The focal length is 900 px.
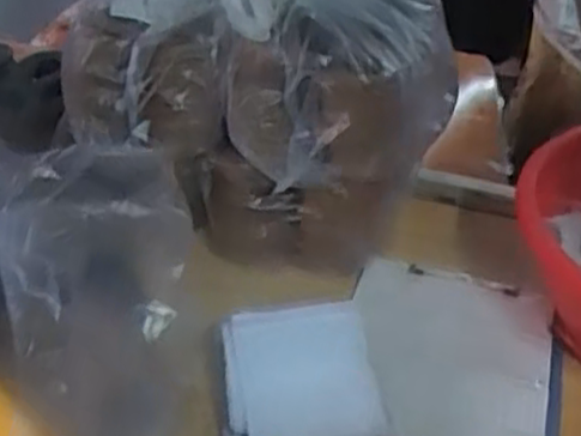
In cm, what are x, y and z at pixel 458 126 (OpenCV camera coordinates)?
(33.7, -18.5, 181.8)

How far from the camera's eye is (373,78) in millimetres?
861

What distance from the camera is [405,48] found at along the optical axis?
91.2 cm

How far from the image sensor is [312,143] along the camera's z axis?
2.989 ft

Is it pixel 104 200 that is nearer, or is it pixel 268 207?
pixel 104 200

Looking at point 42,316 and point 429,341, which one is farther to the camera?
point 429,341

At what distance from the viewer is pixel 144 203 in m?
0.716

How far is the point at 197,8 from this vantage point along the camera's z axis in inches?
35.89

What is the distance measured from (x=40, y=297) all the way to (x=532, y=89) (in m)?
2.073

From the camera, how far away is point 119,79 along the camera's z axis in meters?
0.906

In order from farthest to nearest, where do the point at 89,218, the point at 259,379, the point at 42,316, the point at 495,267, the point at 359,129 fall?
the point at 495,267
the point at 359,129
the point at 259,379
the point at 89,218
the point at 42,316

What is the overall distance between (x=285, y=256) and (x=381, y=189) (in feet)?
0.448

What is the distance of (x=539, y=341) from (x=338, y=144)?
10.99 inches

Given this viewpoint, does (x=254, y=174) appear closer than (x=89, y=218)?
No

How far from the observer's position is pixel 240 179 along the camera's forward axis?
0.932 metres

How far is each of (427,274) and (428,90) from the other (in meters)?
0.197

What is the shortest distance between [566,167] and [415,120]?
21.2 cm

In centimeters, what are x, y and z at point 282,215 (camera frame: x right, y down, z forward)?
(-0.9, -0.3, 94.0)

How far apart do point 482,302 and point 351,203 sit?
0.572 ft

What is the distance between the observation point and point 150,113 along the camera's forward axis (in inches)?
35.57

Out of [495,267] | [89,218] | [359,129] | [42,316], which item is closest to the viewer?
[42,316]

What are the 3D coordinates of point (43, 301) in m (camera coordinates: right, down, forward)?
(-0.164, 0.055, 0.598)

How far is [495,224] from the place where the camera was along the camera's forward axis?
107.8cm
